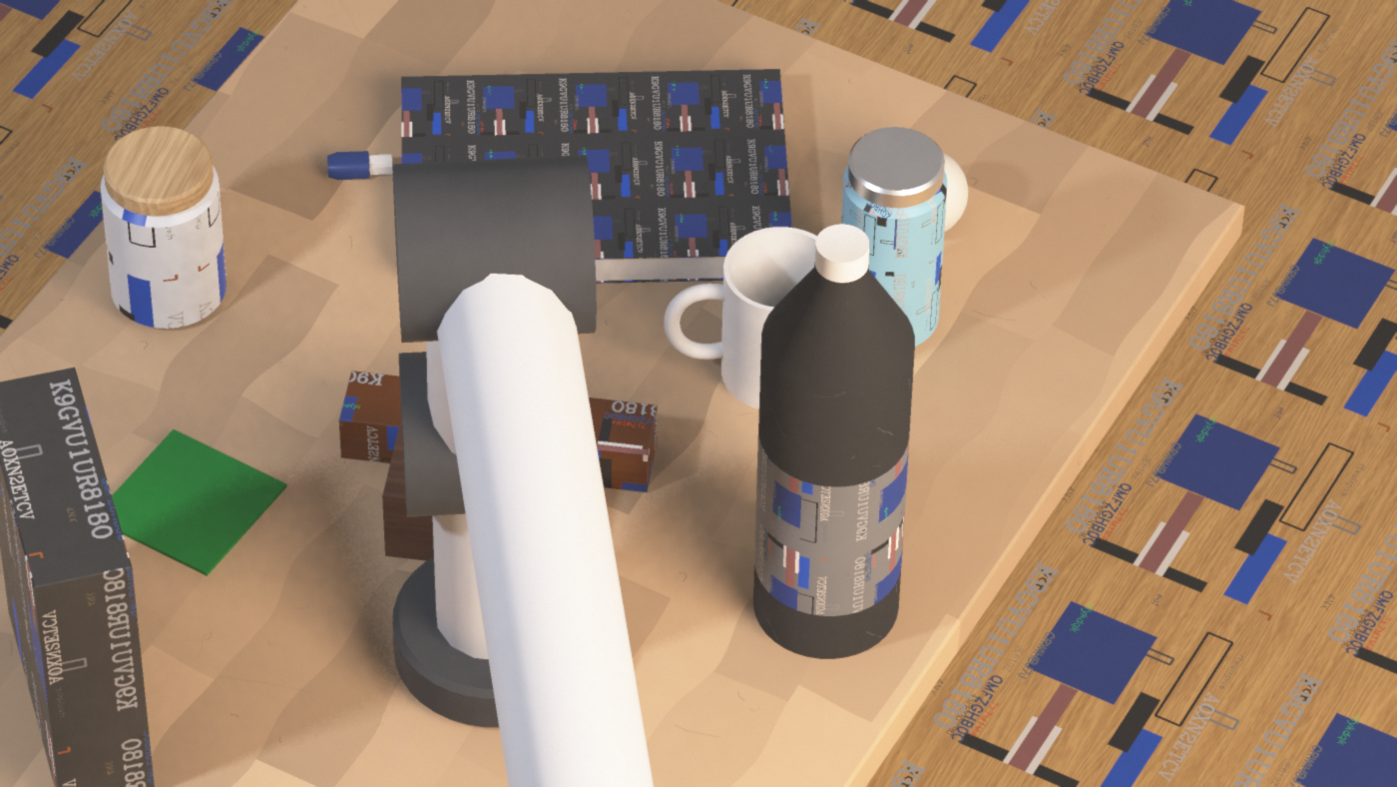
Input: Please estimate how far the plug at (x=357, y=165) lies from the jar at (x=163, y=228).
Output: about 0.6 feet
Input: How far off is the tile at (x=193, y=501) from whoever took this picture?
Output: about 10.7 feet
Input: I want to know how far the book at (x=642, y=148) is from pixel (x=245, y=420).
Output: about 1.1 feet
